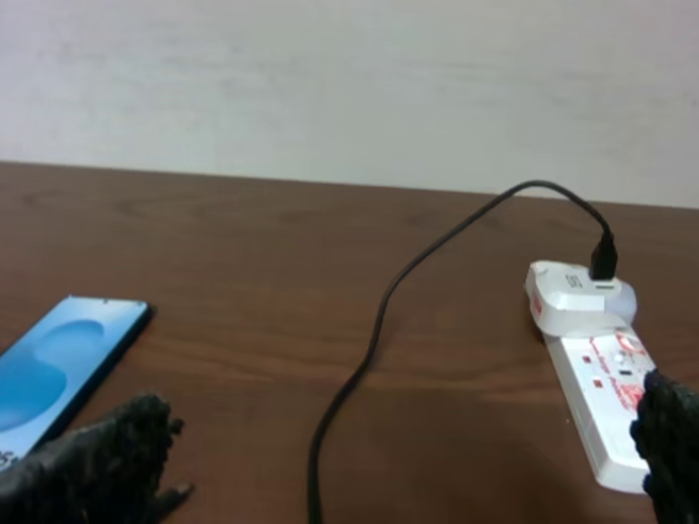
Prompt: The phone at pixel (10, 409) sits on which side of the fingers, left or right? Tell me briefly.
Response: To center on the phone at pixel (10, 409), the arm must translate left.

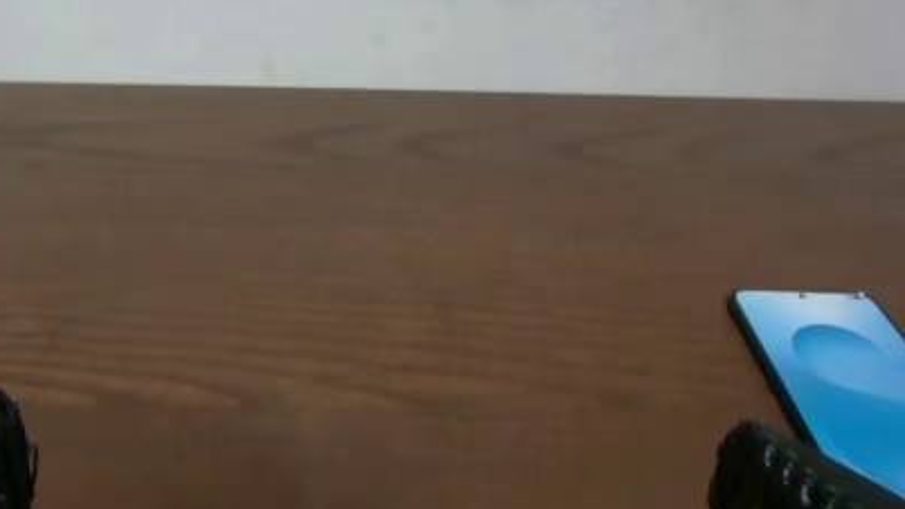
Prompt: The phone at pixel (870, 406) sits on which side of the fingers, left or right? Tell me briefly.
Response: To center on the phone at pixel (870, 406), the arm must translate right.

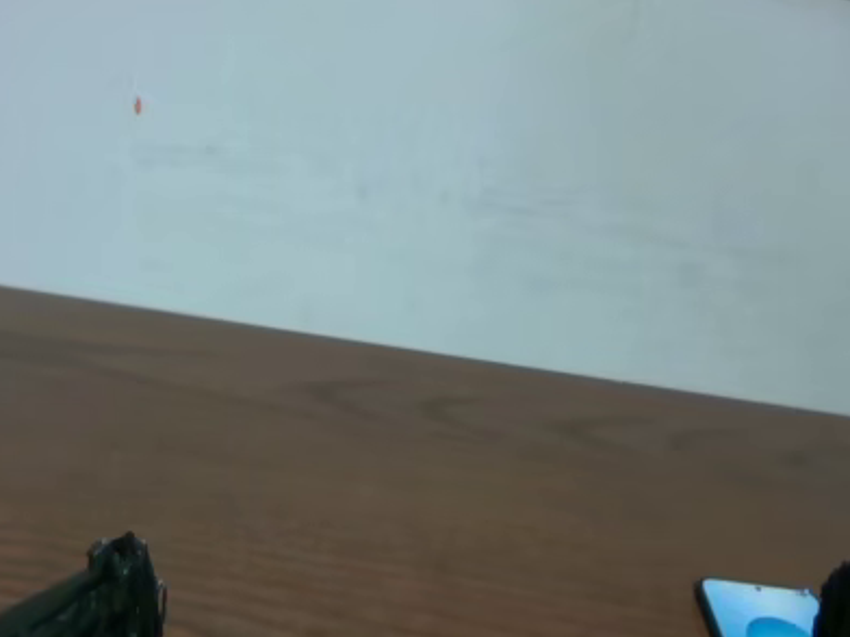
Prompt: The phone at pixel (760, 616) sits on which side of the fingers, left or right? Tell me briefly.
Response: To center on the phone at pixel (760, 616), the arm must translate right.

